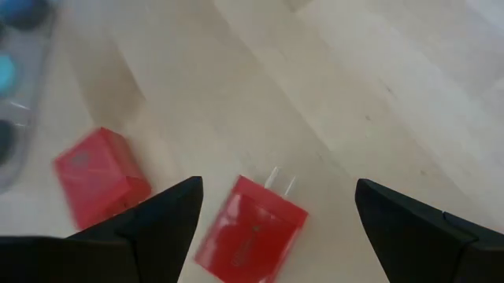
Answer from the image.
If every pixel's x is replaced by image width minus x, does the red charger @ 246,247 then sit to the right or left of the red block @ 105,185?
Left

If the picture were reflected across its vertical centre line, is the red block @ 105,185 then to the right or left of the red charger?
Right

